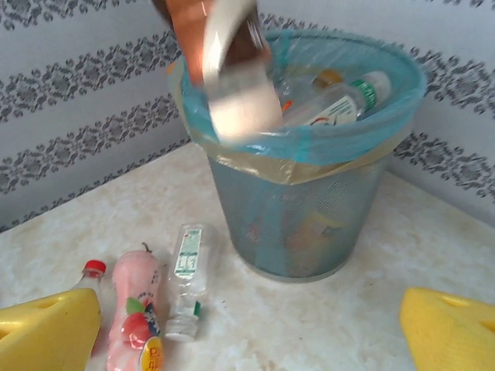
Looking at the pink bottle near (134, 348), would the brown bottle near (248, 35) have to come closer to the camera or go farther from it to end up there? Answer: farther
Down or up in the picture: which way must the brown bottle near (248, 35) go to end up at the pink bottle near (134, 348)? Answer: down
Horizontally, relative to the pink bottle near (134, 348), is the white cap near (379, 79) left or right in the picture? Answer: right
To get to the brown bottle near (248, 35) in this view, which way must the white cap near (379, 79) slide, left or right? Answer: left
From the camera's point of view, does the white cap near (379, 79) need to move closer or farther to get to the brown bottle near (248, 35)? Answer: closer
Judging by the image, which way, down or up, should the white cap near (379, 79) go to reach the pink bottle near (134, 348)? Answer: down
